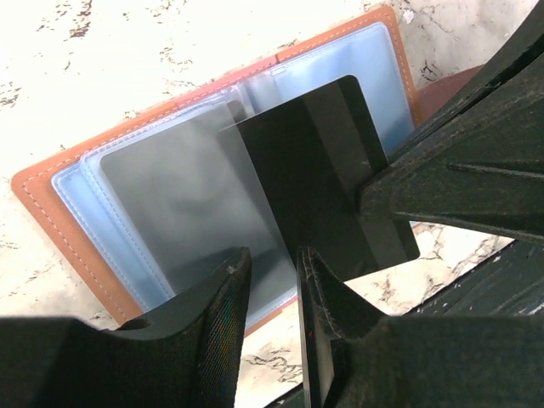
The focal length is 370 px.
Hey, which is nearer the camera, pixel (x=335, y=284) or pixel (x=141, y=155)?
Answer: pixel (x=335, y=284)
What distance separates the card holder @ (x=42, y=205) from the black credit card @ (x=320, y=178), in cm? Leave out the unit.
Answer: 9.8
Based on this photo, what's the distance between pixel (x=114, y=105) and pixel (x=141, y=155), in cm? Leave out the unit.
Answer: 1.9
